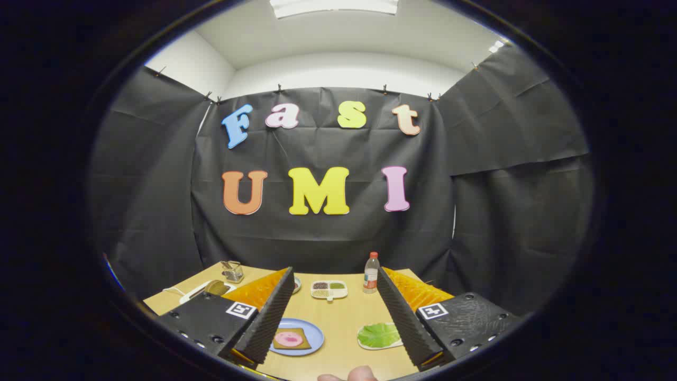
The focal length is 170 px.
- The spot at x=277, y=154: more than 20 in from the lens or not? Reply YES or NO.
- YES
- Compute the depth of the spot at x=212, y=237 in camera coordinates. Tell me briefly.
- Looking through the camera, the spot at x=212, y=237 is about 87.0 cm away.
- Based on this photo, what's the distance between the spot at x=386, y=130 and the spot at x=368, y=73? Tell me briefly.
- Straight-line distance, the spot at x=386, y=130 to the spot at x=368, y=73: 66.7 cm.
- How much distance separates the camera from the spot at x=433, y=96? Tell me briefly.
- The spot at x=433, y=96 has a depth from the camera of 106.4 cm.
